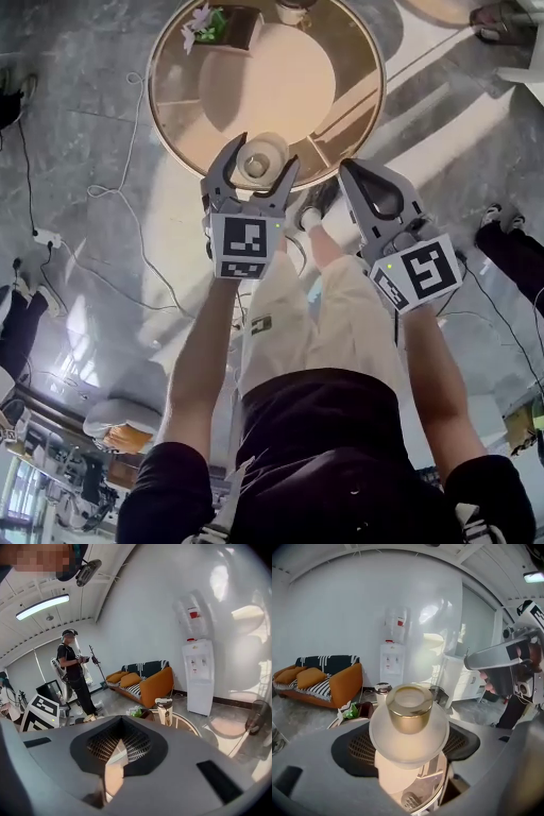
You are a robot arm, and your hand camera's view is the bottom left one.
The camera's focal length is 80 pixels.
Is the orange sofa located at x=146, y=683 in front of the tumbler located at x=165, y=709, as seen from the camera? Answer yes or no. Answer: No
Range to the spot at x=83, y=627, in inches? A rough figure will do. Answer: 94 inches
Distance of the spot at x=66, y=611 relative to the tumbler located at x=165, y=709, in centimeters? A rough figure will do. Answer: 321 centimeters
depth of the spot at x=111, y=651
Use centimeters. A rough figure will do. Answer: 270 centimeters
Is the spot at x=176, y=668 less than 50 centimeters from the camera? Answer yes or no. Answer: No
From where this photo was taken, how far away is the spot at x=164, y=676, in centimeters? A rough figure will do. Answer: 123 centimeters
